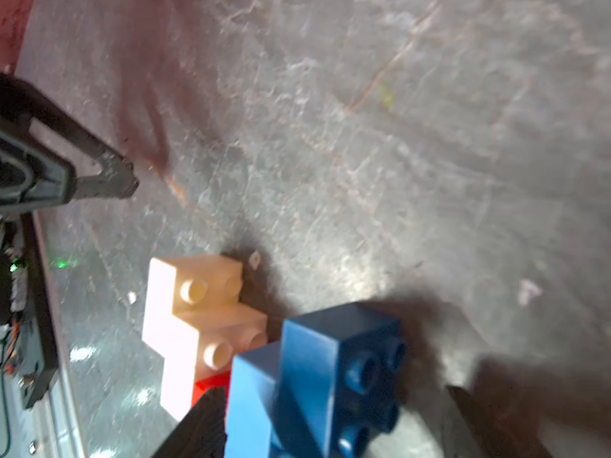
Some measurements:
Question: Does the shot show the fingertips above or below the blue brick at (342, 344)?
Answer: below

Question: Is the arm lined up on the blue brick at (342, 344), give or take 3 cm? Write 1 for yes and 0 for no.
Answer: 1

